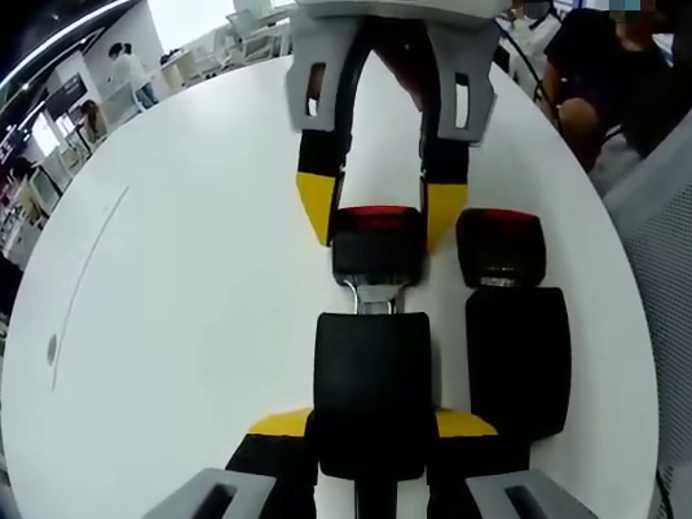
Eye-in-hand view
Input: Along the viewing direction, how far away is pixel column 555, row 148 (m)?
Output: approx. 0.213 metres
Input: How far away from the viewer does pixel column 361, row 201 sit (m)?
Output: approx. 0.198 metres
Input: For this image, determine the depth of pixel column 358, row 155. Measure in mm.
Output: approx. 228 millimetres
